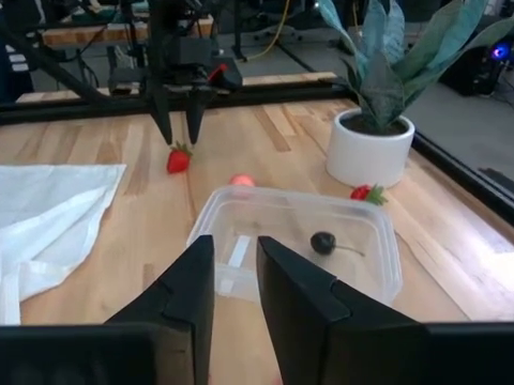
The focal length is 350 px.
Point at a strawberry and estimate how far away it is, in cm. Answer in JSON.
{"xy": [180, 155], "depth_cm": 49.7}
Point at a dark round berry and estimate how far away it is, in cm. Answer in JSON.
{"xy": [322, 241], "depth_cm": 34.7}
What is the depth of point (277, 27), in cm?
474.1
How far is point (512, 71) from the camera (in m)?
3.276
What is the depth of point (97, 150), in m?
0.574
